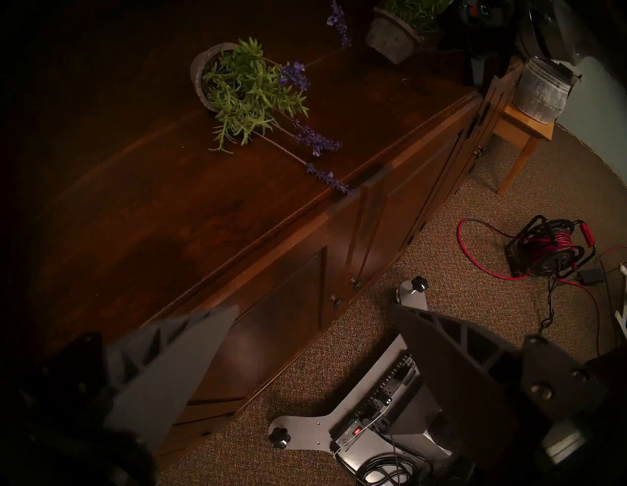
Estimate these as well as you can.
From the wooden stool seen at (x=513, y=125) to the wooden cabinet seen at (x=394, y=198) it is 118.4 cm.
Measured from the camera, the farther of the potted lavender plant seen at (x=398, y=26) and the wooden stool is the wooden stool.
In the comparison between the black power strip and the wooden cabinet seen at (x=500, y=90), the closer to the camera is the wooden cabinet.
